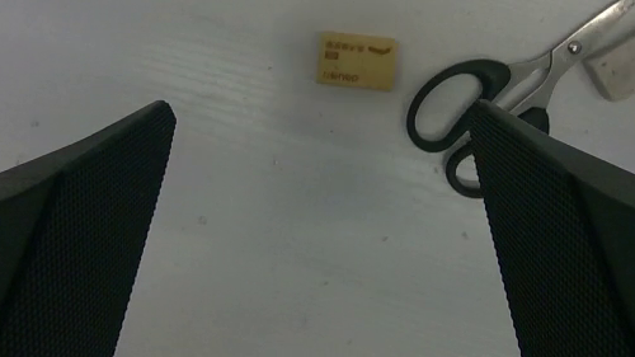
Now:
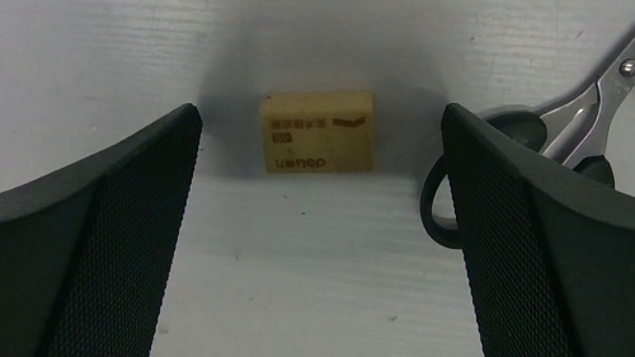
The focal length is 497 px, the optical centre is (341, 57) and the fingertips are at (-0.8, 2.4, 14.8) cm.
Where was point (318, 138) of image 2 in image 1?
[356, 59]
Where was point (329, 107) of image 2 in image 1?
[367, 40]
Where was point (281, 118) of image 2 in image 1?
[333, 40]
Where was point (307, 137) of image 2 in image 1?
[349, 57]
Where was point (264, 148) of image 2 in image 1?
[318, 62]
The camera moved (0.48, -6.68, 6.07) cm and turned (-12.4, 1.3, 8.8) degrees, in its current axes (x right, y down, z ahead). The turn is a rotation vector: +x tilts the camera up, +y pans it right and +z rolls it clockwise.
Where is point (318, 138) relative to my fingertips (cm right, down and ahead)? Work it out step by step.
In image 1: (356, 59)
Lens distortion: small
Without the rotation = (356, 59) rotated by (12.4, -1.3, -8.8) degrees = (337, -51)
Parallax in y = -51 - 138 = -189 px
Pixels from centre = -51 - 57 = -108 px
Depth = (focal length * move down - pixels from centre * move ahead) / parallax = (497 * (-6.68) - (-108) * 6.07) / (-189) = (-3319.96 - (-655.56)) / (-189) = -2664.4 / (-189) = 14.1 cm
Right of the camera = (x - centre x) * depth / focal length = (318 - 341) * 14.1 / 497 = -0.7 cm
Down from the camera = (y - centre y) * depth / focal length = (138 - 57) * 14.1 / 497 = 2.3 cm
Offset = (right, down, depth) - fingertips = (-0.7, 2.3, 14.1) - (-0.8, 2.4, 14.8) = (0.1, -0.1, -0.7) cm
Between the fingers? yes
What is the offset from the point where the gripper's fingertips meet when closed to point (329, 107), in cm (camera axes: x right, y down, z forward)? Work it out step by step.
In image 1: (367, 40)
Lens distortion: small
Without the rotation = (367, 40) rotated by (12.4, -1.3, -8.8) degrees = (345, -73)
Parallax in y = -73 - 107 = -180 px
Pixels from centre = -73 - 57 = -130 px
Depth = (focal length * move down - pixels from centre * move ahead) / parallax = (497 * (-6.68) - (-130) * 6.07) / (-180) = (-3319.96 - (-789.1)) / (-180) = -2530.86 / (-180) = 14.1 cm
Right of the camera = (x - centre x) * depth / focal length = (329 - 341) * 14.1 / 497 = -0.3 cm
Down from the camera = (y - centre y) * depth / focal length = (107 - 57) * 14.1 / 497 = 1.4 cm
Offset = (right, down, depth) - fingertips = (-0.3, 1.4, 14.1) - (-0.8, 2.4, 14.8) = (0.5, -1.0, -0.7) cm
Between the fingers? maybe
